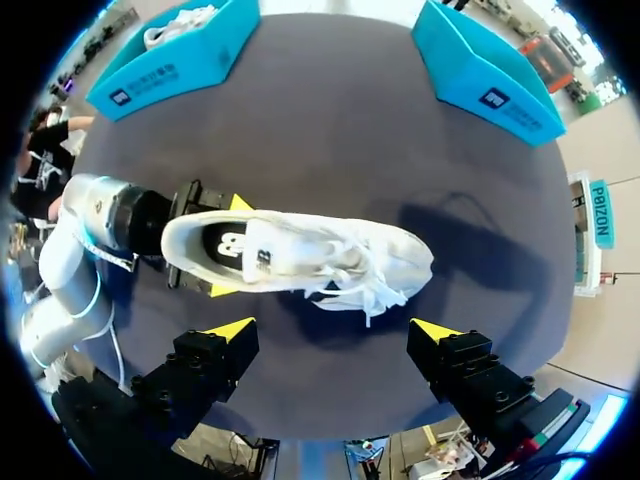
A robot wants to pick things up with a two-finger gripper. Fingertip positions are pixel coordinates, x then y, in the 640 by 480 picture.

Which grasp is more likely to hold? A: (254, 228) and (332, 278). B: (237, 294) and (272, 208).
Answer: B

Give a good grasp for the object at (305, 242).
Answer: [[301, 299], [330, 211]]

